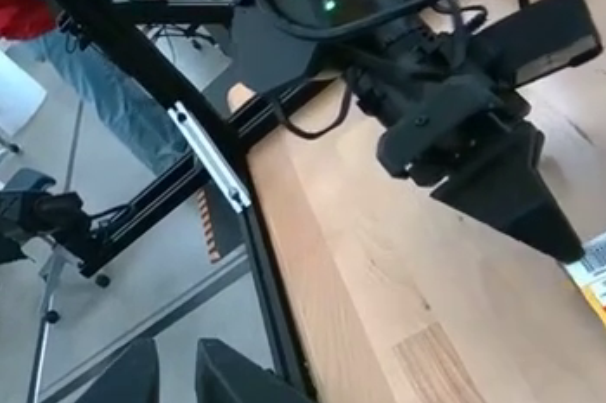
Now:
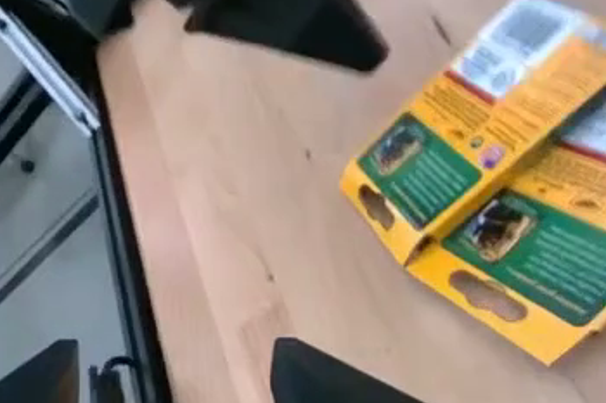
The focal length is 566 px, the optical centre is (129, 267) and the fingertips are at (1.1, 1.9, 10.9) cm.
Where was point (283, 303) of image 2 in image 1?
[439, 325]
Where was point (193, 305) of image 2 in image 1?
[342, 322]
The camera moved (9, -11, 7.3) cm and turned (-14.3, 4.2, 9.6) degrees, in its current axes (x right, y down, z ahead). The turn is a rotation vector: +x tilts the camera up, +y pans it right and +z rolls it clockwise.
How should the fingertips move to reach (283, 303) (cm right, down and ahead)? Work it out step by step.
Same point in image 1: (439, 325)
Lens distortion: small
Corrected for the turn = (439, 325) rotated by (14.3, -4.2, -9.6) degrees = (385, 136)
Parallax in y = 136 − 303 = -167 px
Pixels from centre = 136 − 267 = -131 px
Depth = (focal length × move down − pixels from centre × move ahead) ÷ parallax = (566 × (-11) − (-131) × 7.3) ÷ (-167) = (-6226 − (-956.3)) ÷ (-167) = -5269.7 ÷ (-167) = 31.6 cm
Right of the camera = (x − centre x) × depth ÷ focal length = (283 − 129) × 31.6 ÷ 566 = 8.6 cm
Down from the camera = (y − centre y) × depth ÷ focal length = (303 − 267) × 31.6 ÷ 566 = 2.0 cm
From the fingertips = (right, down, depth) − fingertips = (8.6, 2.0, 31.6) − (1.1, 1.9, 10.9) = (7.5, 0.1, 20.7) cm
Would closing now pinch that exact spot? no
